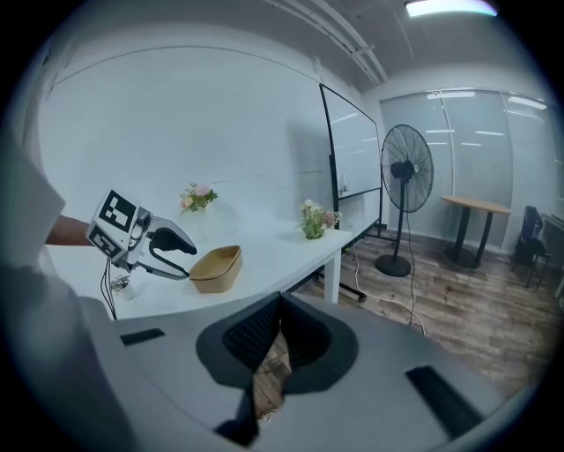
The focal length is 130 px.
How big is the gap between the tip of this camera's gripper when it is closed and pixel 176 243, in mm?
256

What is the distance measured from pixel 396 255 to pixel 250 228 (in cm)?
152.3

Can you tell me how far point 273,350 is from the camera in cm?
70.1

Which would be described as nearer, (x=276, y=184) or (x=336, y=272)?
(x=336, y=272)

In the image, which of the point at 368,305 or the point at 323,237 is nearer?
the point at 323,237

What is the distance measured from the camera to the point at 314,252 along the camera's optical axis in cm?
41.7

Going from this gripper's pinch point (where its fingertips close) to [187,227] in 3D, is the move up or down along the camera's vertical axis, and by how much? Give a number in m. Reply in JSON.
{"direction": "up", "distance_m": 0.054}

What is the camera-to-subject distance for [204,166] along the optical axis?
0.650m

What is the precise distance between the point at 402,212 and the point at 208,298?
5.165 ft

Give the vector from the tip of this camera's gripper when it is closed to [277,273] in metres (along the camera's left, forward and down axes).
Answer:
(0.014, 0.232, 0.068)

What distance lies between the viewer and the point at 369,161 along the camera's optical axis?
1.236 metres

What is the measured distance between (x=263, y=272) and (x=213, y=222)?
1.815 ft

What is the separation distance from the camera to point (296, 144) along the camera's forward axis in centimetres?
99.5

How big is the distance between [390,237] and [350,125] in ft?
6.173

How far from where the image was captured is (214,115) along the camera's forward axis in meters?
0.608

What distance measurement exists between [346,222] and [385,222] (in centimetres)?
127.4

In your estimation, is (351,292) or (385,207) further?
(385,207)

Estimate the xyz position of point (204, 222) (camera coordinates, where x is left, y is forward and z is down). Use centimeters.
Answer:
(46.7, 70.4, -2.7)

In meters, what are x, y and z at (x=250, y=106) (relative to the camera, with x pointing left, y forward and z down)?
(0.239, 0.718, -0.842)

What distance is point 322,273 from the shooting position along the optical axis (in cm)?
133.7

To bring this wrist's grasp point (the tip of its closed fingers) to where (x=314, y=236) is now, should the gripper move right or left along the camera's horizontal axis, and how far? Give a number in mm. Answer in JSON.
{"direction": "right", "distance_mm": 118}

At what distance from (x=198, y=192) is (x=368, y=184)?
152.8cm

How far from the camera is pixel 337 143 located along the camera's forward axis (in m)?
0.839

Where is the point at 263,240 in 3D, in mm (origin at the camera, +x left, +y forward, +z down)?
(92, 571, 57)

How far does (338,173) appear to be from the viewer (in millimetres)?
883

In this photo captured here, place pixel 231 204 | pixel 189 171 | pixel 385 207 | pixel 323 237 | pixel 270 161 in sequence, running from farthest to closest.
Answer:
pixel 385 207
pixel 270 161
pixel 231 204
pixel 189 171
pixel 323 237

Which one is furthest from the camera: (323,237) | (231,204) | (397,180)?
(397,180)
